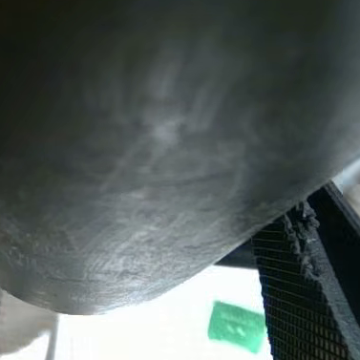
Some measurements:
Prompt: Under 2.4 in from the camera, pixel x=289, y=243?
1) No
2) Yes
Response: 1

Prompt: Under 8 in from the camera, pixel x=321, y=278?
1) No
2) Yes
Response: 2

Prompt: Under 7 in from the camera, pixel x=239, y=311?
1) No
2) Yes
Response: 1

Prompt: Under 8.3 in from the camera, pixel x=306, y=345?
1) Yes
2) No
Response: 1

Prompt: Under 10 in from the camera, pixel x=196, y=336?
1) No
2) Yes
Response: 1

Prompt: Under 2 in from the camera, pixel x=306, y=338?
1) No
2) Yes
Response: 1

